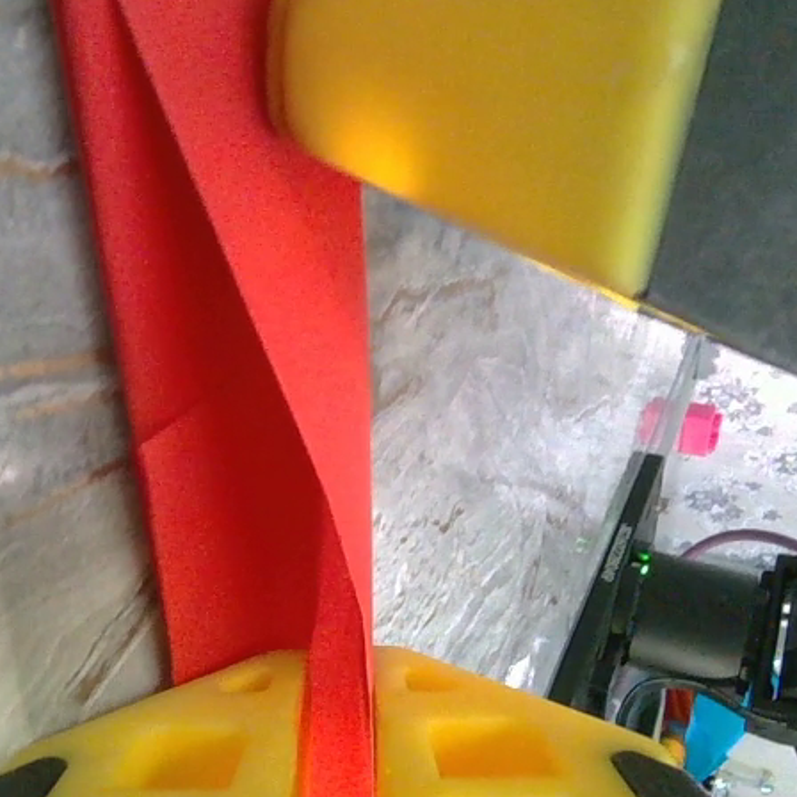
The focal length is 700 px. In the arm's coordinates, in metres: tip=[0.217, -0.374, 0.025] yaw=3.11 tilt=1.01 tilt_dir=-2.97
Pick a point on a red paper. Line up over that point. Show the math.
Red paper: pixel (228, 235)
Going straight down, the gripper lands at: (331, 685)
Offset right in the image ≈ -0.011 m
Offset up in the image ≈ 0.058 m
Image right, in the arm's axes = (cos(yaw), sin(yaw)) = (cos(3.11), sin(3.11)) = (-1.000, 0.032)
Image up, in the arm's axes = (-sin(yaw), cos(yaw)) = (-0.032, -1.000)
Move = offset right × image right + offset up × image up = -0.011 × (-1.000, 0.032) + 0.058 × (-0.032, -1.000) = (0.009, -0.058) m
Target = tip + move = (0.217, -0.374) + (0.009, -0.058) = (0.226, -0.432) m
Distance to move = √(0.009² + (-0.058)²) = 0.059 m
Lined up before moving (within 0.02 m)? 0.059 ≥ 0.02, so no
